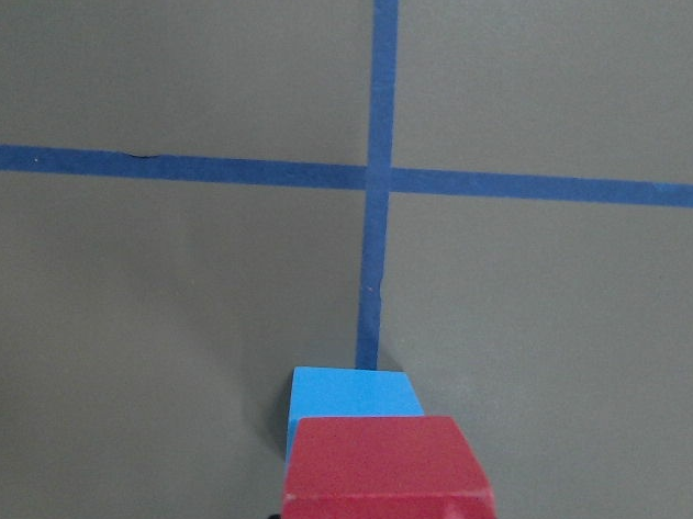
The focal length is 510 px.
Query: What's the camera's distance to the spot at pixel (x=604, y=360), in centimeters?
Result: Approximately 23.3 centimeters.
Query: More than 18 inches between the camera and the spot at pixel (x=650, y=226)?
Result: No.
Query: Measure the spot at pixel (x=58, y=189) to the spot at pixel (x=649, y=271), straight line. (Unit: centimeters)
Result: Approximately 25.4 centimeters.
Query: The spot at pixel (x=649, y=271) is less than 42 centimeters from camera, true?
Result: Yes.
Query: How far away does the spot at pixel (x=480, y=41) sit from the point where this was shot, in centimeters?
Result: Approximately 20.6 centimeters.
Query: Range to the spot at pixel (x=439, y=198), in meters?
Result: Approximately 0.215 meters.
